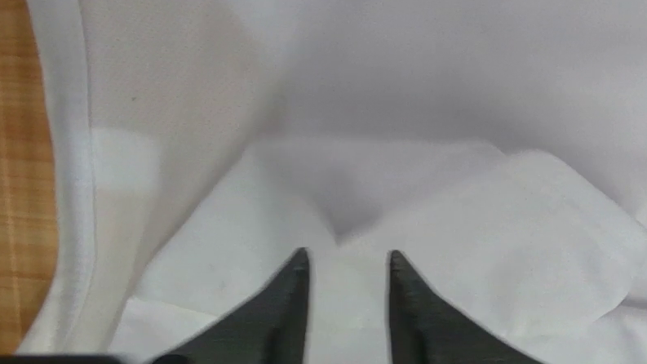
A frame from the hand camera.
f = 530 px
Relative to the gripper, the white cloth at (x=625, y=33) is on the right.
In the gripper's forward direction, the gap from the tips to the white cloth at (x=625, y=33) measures 9.5 centimeters.
